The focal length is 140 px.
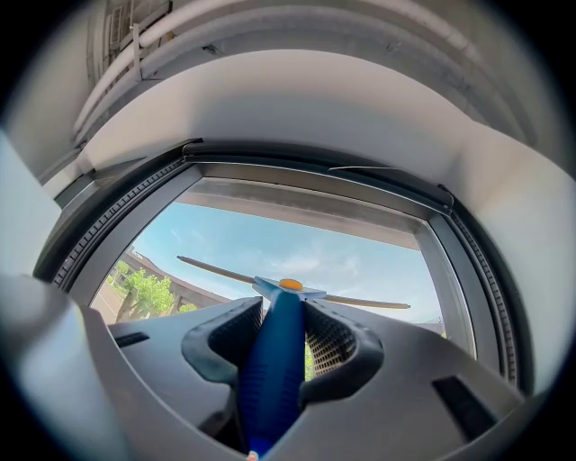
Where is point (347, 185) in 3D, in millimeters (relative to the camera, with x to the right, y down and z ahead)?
(164, -116, 317)

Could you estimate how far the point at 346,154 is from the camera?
0.908ft

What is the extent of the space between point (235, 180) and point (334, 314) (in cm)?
41.4

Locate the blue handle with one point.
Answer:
(273, 360)

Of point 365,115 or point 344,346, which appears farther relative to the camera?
point 365,115

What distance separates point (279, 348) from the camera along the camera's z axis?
67 millimetres

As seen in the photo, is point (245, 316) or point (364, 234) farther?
point (364, 234)

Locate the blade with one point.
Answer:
(360,301)

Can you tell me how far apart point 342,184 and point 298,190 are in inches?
4.74

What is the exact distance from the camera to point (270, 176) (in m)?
0.352

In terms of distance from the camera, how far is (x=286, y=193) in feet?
1.261

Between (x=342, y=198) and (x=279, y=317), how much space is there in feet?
1.162

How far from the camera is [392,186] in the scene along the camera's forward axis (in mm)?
249

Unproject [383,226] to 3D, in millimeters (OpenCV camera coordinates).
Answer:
(313, -16, 367)

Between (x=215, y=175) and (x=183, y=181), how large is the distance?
10.0cm

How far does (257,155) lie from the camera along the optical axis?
0.286m

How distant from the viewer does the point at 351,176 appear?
0.259m

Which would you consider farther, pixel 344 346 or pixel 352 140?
pixel 352 140

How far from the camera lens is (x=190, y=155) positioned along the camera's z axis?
12.16 inches
